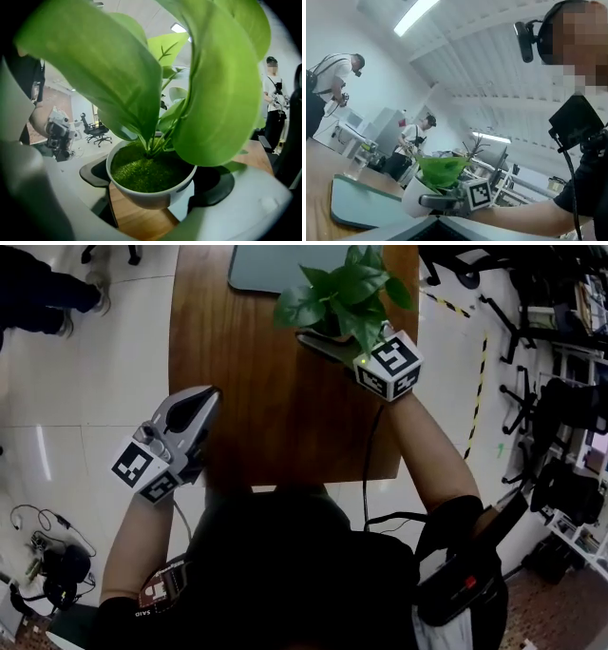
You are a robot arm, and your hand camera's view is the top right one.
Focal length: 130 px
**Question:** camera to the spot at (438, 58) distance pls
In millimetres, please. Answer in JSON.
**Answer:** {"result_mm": 2804}

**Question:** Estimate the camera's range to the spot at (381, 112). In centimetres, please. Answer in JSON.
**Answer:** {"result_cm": 247.4}

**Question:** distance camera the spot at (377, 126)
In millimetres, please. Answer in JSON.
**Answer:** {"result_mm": 2232}

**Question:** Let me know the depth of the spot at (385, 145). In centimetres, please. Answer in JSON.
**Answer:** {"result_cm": 216.4}

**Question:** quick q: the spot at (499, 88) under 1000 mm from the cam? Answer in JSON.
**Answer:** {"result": false}

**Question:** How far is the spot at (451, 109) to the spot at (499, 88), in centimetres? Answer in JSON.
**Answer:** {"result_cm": 163.0}

